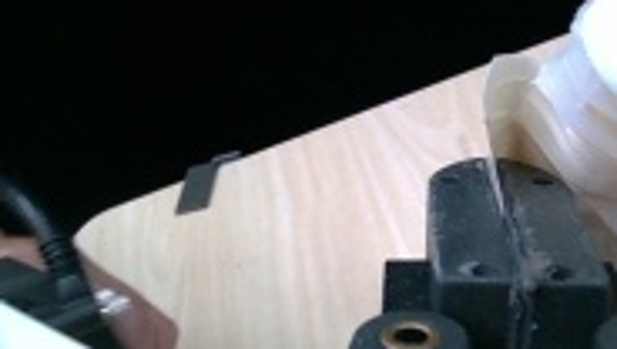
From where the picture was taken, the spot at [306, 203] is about 44 centimetres away.
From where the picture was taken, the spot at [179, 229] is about 46 centimetres away.
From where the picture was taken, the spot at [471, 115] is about 45 centimetres away.
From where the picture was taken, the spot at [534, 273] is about 7 centimetres away.
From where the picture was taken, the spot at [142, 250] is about 46 centimetres away.
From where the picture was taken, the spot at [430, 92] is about 48 centimetres away.
